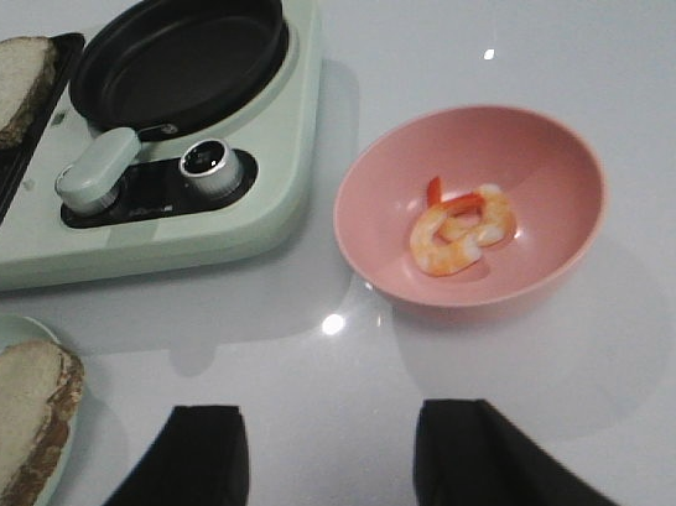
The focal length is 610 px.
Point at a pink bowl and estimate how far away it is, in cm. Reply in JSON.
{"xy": [515, 149], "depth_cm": 33.6}
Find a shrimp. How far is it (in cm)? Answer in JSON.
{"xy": [438, 259], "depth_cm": 34.0}
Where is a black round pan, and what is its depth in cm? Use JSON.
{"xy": [172, 67], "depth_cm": 45.4}
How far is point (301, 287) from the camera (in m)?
0.376
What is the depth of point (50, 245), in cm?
37.5
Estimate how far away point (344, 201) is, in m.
0.327
